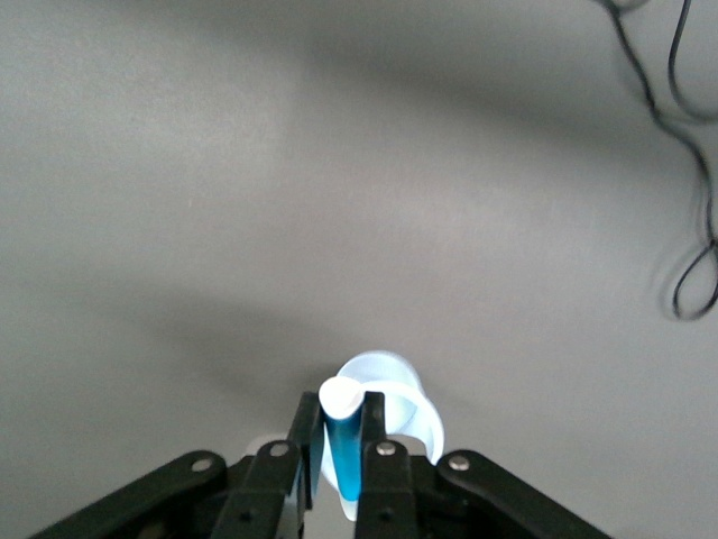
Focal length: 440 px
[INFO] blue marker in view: Yes.
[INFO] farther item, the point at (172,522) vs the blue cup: The blue cup.
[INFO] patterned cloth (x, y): Not in frame.
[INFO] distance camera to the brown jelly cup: No brown jelly cup visible.
